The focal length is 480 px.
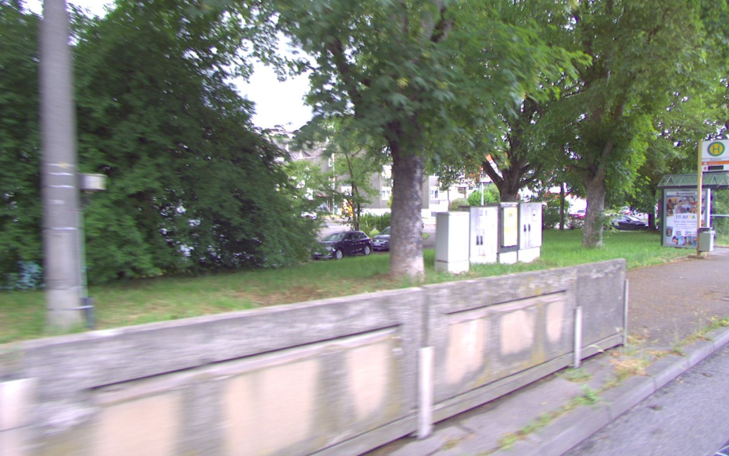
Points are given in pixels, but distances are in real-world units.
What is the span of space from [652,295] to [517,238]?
3.71m

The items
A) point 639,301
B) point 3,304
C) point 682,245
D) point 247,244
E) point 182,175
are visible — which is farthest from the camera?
point 682,245

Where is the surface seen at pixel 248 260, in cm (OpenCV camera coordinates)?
(-285, 77, 1174)

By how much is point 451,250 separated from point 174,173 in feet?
16.1

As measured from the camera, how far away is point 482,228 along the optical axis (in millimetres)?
10451

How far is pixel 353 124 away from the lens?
563cm

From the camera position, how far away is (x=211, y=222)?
10.2m

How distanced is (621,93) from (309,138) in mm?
10909

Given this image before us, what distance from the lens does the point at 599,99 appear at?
1528cm

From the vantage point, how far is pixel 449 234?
8675mm

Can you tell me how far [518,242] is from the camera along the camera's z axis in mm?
11436

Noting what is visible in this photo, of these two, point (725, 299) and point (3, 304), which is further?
point (725, 299)

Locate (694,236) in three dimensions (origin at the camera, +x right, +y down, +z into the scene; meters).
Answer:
(11.53, 0.27, 17.34)

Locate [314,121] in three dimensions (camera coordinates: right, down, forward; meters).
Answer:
(-0.61, -1.22, 5.72)

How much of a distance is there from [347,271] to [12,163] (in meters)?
5.92

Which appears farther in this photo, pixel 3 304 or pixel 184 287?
pixel 184 287

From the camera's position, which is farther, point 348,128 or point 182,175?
point 182,175

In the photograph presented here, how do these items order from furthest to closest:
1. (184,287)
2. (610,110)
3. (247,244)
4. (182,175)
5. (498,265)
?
(610,110)
(247,244)
(498,265)
(182,175)
(184,287)

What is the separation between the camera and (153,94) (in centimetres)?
763

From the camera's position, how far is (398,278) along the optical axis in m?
7.45

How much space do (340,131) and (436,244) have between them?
3877 millimetres

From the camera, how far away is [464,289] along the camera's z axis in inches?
294

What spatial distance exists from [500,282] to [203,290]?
15.5 ft
